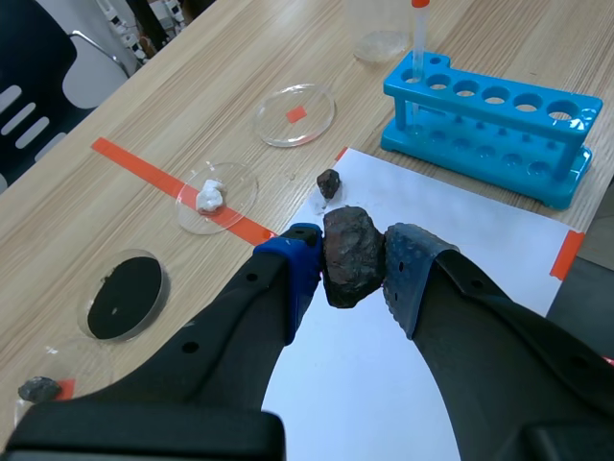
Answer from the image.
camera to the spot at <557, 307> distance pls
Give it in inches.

10.0 in.

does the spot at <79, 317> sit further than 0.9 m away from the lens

No.

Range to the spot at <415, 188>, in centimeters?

32.9 cm.

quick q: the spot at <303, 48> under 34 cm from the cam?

No.

